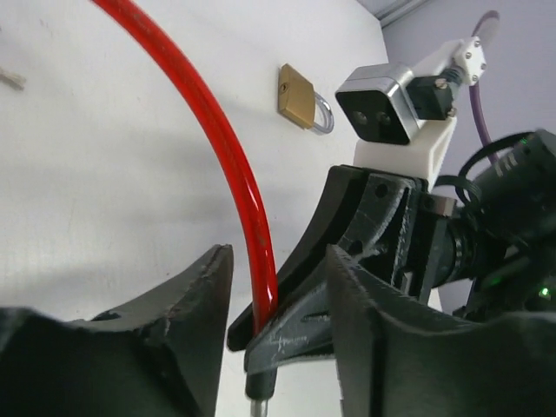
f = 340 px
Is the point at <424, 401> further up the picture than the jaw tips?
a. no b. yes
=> a.
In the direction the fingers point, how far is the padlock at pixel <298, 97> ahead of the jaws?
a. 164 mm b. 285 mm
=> b.
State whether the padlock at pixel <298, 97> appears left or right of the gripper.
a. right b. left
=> a.
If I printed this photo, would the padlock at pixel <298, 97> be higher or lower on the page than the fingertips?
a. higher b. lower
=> a.
